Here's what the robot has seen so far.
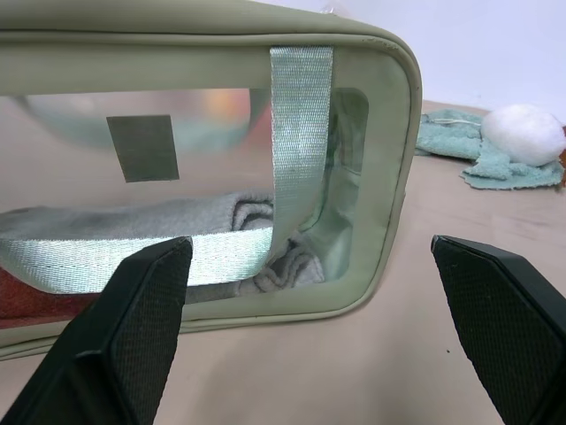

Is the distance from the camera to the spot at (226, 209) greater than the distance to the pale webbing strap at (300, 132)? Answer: yes
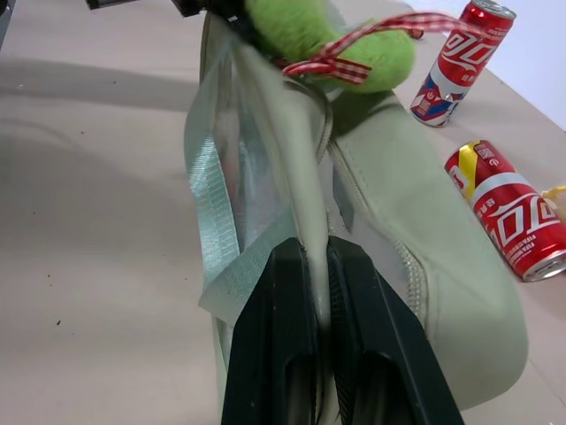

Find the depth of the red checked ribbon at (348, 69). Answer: about 12.8cm
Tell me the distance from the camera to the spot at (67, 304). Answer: about 20.8cm
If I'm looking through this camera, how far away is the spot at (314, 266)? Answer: about 8.2cm
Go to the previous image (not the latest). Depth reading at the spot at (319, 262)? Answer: about 20.9cm
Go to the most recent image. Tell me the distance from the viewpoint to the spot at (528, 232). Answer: about 28.9cm
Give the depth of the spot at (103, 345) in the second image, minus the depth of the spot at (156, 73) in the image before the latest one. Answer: 7.4cm
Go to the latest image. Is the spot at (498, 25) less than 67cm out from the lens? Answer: yes
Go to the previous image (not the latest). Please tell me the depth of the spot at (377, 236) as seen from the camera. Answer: about 18.9cm
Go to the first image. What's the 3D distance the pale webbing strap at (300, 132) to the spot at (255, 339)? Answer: about 10.8cm
